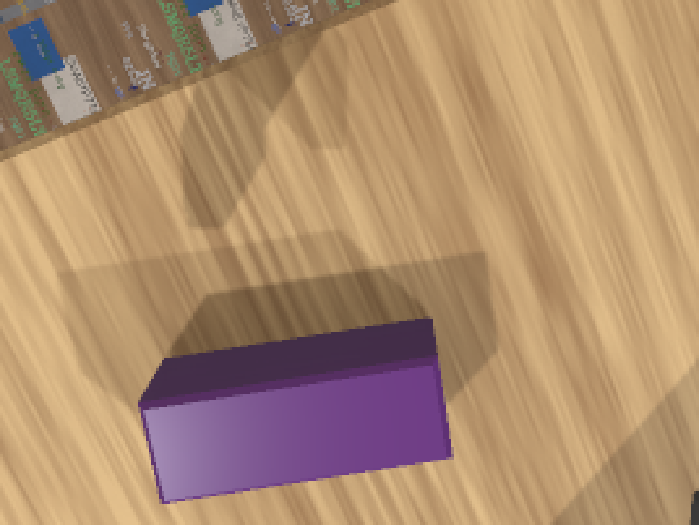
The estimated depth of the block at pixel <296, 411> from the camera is 18.2 cm.
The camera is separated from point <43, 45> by 85.8 cm.
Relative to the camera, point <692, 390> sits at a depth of 20.4 cm.
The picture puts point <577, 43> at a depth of 18.3 cm.
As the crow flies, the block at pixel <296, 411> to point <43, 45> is 76.4 cm.
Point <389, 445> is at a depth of 18.3 cm.
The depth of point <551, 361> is 20.3 cm.
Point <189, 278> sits 20.0 cm from the camera.
